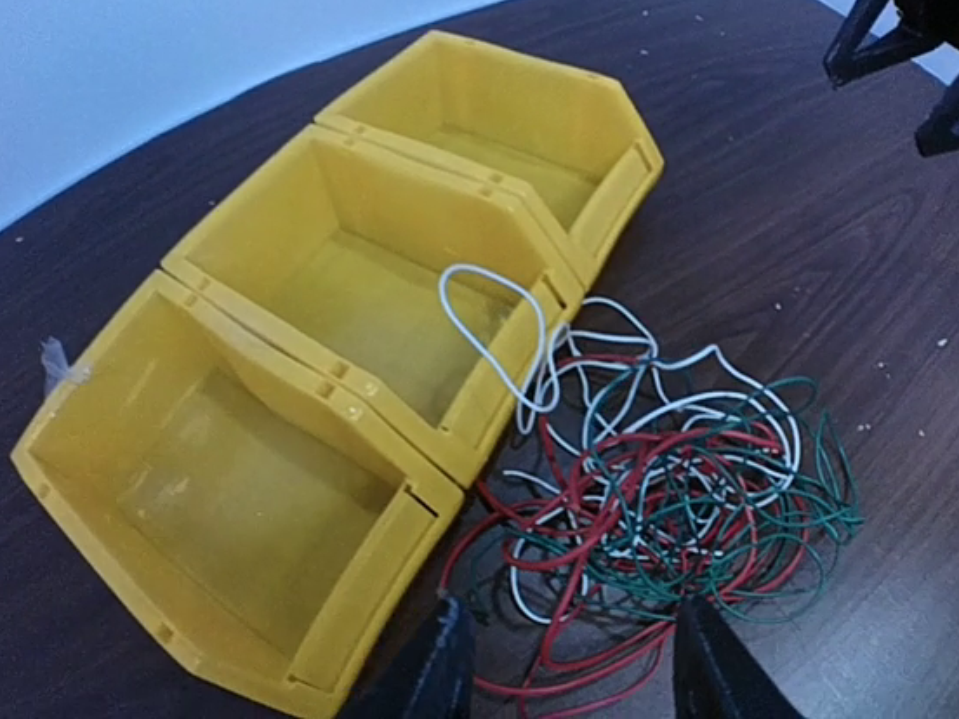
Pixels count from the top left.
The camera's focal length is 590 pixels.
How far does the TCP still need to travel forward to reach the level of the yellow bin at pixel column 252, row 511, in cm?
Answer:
12.6 cm
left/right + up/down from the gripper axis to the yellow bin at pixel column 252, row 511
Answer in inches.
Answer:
Left: 6.2 in, down: 4.1 in
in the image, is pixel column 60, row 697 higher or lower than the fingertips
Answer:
Lower
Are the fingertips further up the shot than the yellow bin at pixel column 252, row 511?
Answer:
No
